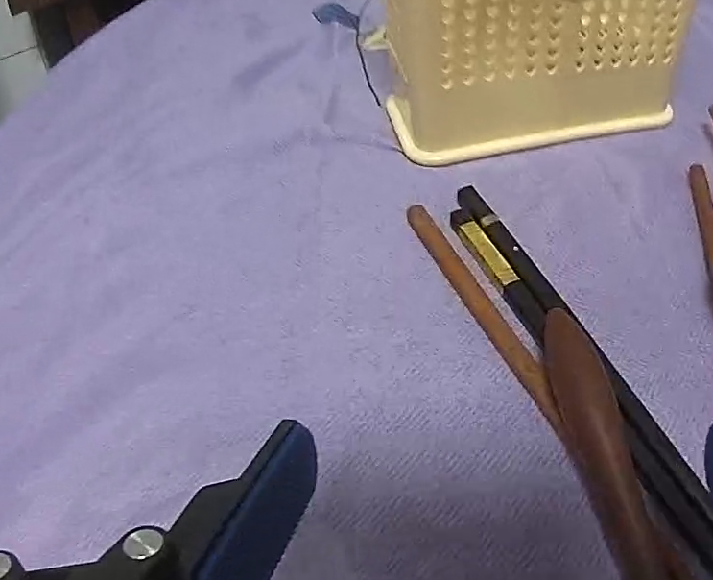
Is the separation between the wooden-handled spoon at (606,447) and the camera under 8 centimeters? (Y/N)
N
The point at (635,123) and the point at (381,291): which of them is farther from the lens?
the point at (635,123)
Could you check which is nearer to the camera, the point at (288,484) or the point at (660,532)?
the point at (288,484)
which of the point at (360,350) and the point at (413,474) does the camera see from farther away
the point at (360,350)
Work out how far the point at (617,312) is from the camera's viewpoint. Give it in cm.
17.9 centimeters
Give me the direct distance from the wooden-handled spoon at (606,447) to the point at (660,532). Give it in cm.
2.8 centimeters
